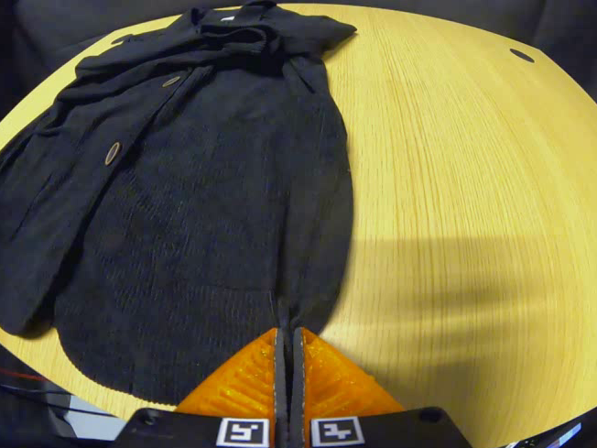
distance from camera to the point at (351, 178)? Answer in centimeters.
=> 19
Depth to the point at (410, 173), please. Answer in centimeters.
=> 19
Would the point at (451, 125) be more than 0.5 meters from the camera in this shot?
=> no
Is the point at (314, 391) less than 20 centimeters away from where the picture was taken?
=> yes
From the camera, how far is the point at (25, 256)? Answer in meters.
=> 0.16
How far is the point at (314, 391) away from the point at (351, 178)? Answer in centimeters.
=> 14
